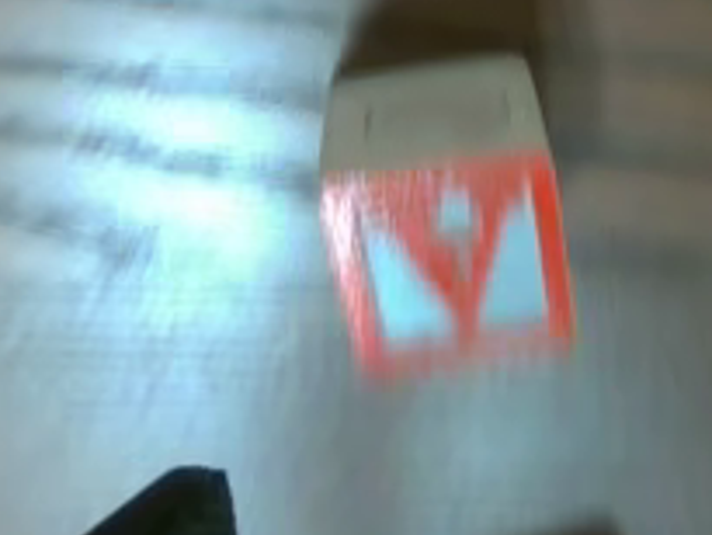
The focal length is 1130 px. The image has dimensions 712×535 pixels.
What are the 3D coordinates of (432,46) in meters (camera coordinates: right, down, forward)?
(0.011, -0.032, 0.163)

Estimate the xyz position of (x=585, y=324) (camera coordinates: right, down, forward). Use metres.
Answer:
(0.039, 0.010, 0.189)

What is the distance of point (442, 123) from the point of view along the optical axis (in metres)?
0.15

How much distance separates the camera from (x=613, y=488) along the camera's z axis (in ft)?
0.69

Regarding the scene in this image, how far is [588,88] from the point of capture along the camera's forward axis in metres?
0.17

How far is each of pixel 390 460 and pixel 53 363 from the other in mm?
59

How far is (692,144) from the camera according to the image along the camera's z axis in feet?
0.56

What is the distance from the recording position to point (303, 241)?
0.18 metres

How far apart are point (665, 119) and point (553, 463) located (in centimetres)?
7.0

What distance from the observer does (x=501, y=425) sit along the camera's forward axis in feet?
0.66

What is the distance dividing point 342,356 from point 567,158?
2.03 inches

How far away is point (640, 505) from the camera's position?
0.21 metres

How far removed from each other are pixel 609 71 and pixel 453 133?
0.107ft

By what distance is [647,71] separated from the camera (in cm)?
16.3

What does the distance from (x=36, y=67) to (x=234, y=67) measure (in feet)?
0.09

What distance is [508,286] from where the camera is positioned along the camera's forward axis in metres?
0.15

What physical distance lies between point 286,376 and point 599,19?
80mm

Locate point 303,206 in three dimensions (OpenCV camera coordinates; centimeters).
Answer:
(-0.7, -1.0, 17.8)
